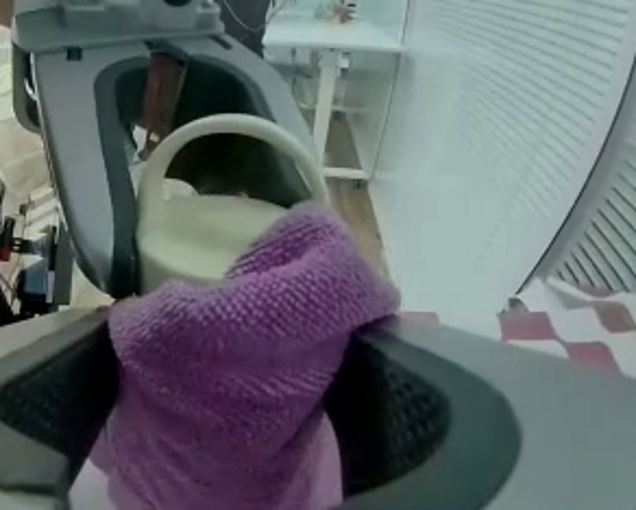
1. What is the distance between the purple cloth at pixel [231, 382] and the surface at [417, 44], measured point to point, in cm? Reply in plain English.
From the purple cloth at pixel [231, 382] to the surface at [417, 44] it is 139.3cm.
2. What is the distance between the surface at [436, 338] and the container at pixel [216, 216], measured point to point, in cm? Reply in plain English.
From the surface at [436, 338] to the container at pixel [216, 216] it is 6.8cm.
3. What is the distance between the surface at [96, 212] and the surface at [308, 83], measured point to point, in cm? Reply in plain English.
From the surface at [96, 212] to the surface at [308, 83] it is 246.5cm.
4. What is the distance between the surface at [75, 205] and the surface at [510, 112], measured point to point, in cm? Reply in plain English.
From the surface at [75, 205] to the surface at [510, 112] it is 85.2cm.
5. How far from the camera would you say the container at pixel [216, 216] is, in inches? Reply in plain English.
The container at pixel [216, 216] sits 3.7in from the camera.
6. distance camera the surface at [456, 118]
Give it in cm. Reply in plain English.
The surface at [456, 118] is at a depth of 92.7cm.
